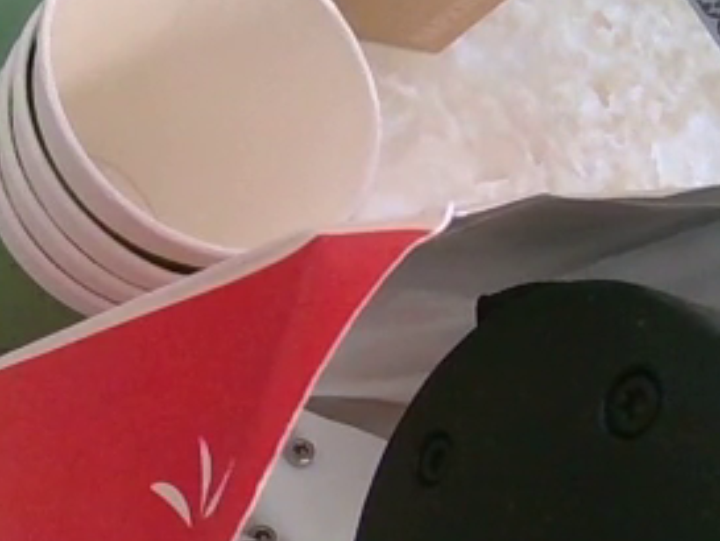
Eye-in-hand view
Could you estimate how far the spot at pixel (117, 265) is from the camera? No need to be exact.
about 24 centimetres
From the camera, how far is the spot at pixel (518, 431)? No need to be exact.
about 10 centimetres
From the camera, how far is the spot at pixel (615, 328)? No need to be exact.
about 10 centimetres
